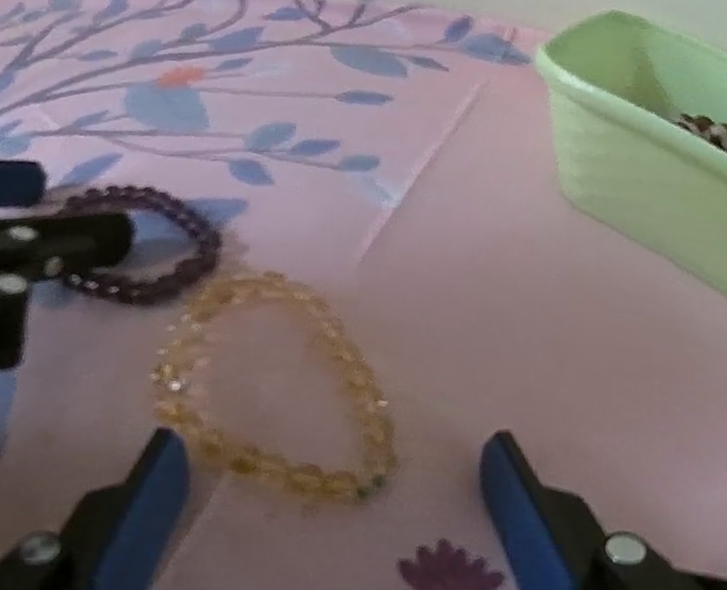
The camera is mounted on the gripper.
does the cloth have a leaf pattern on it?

Yes, there are blue leaves on branches printed on the pink cloth.

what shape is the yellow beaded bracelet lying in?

It's lying in a rough, uneven loop, a bit like a rounded triangle.

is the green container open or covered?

It's open at the top.

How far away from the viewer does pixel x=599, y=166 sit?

I'd say 17.4 centimetres.

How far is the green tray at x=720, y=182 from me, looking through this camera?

Its depth is about 14.0 centimetres.

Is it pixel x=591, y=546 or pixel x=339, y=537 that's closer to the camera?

Pixel x=591, y=546.

